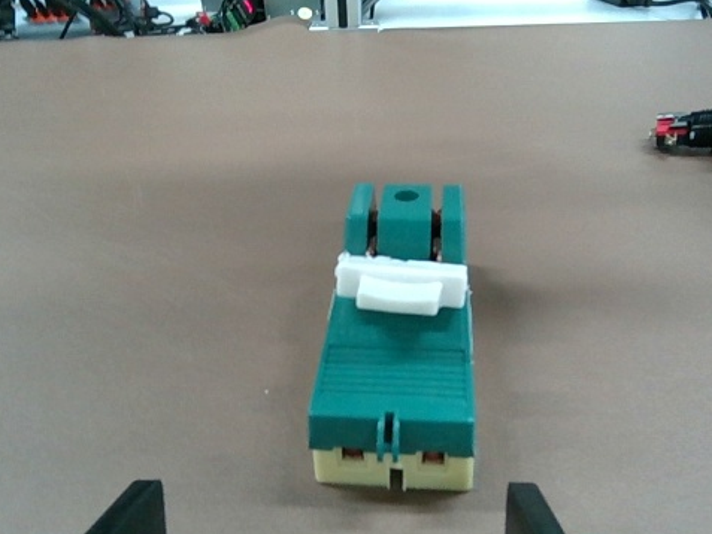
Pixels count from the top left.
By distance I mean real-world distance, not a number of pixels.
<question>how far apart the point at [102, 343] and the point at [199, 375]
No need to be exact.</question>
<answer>5 cm.</answer>
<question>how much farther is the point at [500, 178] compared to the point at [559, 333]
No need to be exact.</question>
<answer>12 cm.</answer>
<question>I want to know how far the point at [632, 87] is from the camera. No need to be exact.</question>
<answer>47 cm.</answer>
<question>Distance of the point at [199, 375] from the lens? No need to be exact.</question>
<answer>21 cm.</answer>
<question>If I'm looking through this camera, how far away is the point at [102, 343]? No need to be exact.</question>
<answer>22 cm.</answer>
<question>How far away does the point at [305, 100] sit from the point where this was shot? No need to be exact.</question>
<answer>47 cm.</answer>
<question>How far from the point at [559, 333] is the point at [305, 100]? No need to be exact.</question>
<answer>32 cm.</answer>
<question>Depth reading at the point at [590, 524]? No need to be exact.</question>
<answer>15 cm.</answer>
